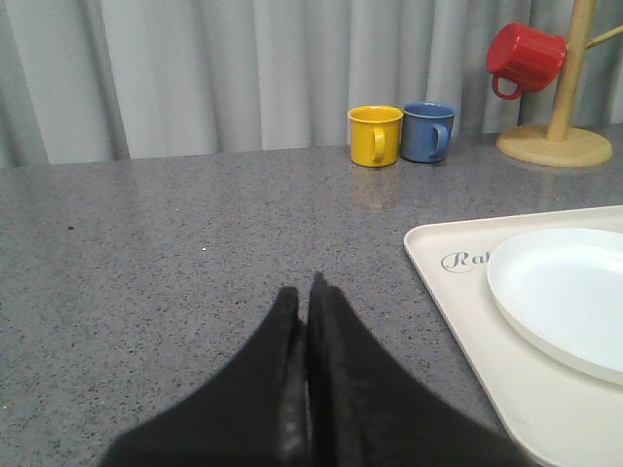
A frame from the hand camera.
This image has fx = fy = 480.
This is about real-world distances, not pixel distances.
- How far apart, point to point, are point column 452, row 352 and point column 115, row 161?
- 56.5 cm
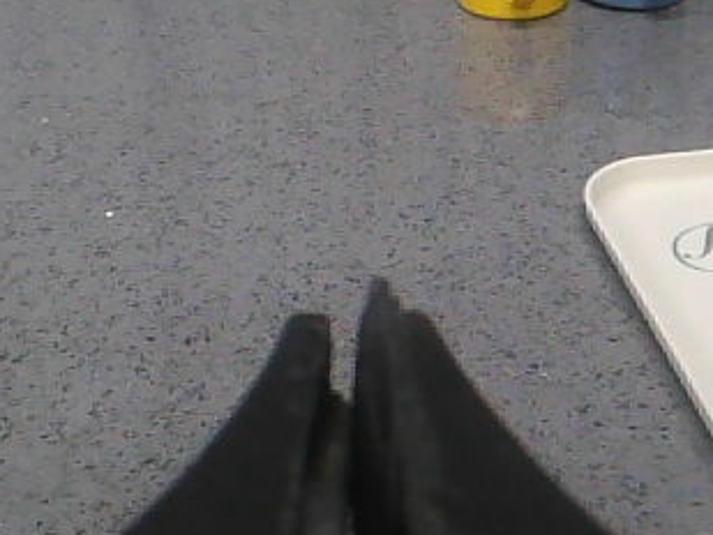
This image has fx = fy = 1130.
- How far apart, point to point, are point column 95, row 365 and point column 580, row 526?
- 34.0 cm
